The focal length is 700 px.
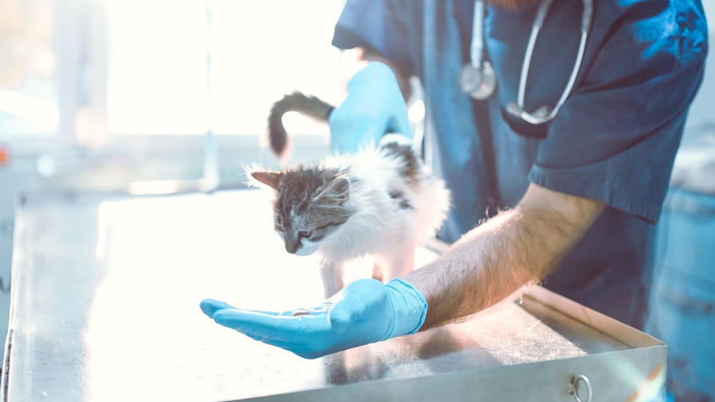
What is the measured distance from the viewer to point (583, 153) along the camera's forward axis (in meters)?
0.77

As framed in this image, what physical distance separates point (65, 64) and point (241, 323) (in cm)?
95

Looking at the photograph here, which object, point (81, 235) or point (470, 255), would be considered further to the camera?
point (81, 235)

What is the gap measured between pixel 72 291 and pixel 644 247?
2.29ft

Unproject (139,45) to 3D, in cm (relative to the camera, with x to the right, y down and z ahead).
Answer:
(-32, -23, 103)

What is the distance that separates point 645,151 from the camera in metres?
0.75

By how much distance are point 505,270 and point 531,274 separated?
0.04 metres

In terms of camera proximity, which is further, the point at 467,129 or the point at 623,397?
the point at 467,129

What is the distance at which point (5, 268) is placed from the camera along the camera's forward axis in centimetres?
99

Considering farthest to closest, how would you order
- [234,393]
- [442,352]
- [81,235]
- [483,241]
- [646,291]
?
[81,235], [646,291], [483,241], [442,352], [234,393]

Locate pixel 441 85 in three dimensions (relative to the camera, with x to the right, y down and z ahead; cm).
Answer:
(12, -16, 97)

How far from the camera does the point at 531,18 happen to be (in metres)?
0.83

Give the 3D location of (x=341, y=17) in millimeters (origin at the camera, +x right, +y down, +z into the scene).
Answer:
(-23, -268, 1013)

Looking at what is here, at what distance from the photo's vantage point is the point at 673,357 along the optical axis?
5.28ft

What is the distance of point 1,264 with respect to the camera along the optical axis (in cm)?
101

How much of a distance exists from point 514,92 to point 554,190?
15cm

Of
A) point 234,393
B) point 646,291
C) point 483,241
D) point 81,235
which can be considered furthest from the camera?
point 81,235

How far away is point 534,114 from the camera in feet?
2.71

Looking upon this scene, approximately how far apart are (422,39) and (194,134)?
15.7 inches

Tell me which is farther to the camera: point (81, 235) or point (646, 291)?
point (81, 235)

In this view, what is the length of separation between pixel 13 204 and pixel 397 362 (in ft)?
2.67

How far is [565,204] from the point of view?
788 millimetres

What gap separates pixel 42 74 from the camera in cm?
129
